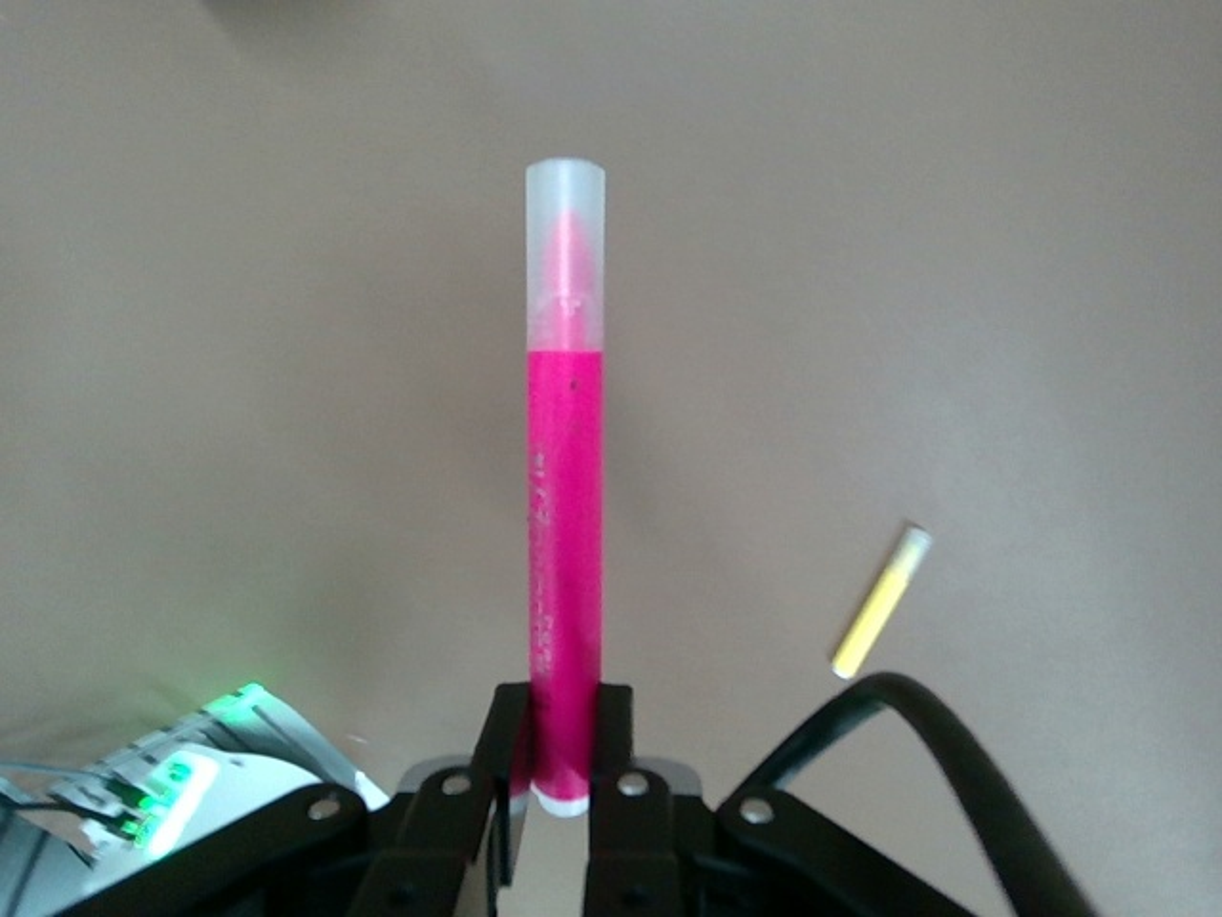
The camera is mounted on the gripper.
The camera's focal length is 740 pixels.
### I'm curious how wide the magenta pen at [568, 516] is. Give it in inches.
Approximately 0.5 inches

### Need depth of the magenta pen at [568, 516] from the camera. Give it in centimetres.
Approximately 13.8 centimetres

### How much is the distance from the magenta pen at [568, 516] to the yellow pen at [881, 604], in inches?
Approximately 17.6 inches

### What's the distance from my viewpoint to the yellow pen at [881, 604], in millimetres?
Approximately 527 millimetres

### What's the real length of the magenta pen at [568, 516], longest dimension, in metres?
Approximately 0.125 metres

